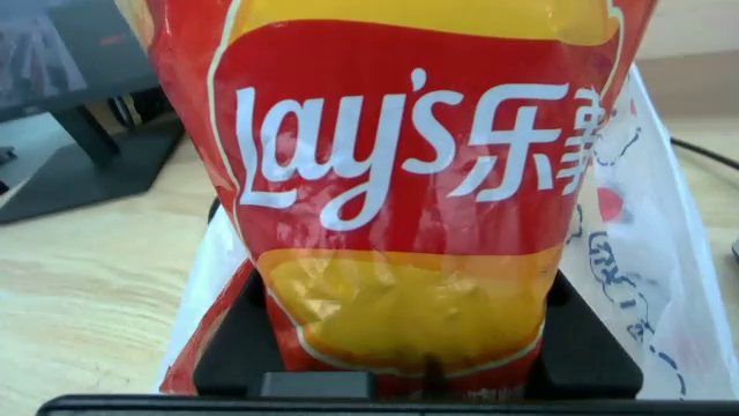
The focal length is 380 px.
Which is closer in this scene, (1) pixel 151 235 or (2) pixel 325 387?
(2) pixel 325 387

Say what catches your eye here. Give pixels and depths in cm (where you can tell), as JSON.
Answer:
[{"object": "shopping bag", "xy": [663, 266], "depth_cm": 17.4}, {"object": "chips bag", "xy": [403, 231]}]

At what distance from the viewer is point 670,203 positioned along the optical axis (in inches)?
6.82

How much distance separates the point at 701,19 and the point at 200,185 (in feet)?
1.772

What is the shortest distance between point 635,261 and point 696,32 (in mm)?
325

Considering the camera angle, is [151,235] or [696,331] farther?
[151,235]

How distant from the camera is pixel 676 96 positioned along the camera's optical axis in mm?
399

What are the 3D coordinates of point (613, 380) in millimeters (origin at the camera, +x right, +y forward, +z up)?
(43, 66, -31)

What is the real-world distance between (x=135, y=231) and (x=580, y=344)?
17.03 inches

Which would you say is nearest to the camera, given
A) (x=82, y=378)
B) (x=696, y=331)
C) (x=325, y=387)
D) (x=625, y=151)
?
(x=325, y=387)

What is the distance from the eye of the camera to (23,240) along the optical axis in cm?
43.0

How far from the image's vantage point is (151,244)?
14.78 inches

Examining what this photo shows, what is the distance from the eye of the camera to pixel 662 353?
165 mm

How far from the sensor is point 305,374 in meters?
0.064

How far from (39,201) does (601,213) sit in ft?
1.968

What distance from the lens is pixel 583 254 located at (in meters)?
0.230

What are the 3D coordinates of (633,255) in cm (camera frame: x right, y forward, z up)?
(13.3, 18.9, -2.5)

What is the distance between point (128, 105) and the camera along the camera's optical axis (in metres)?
0.585
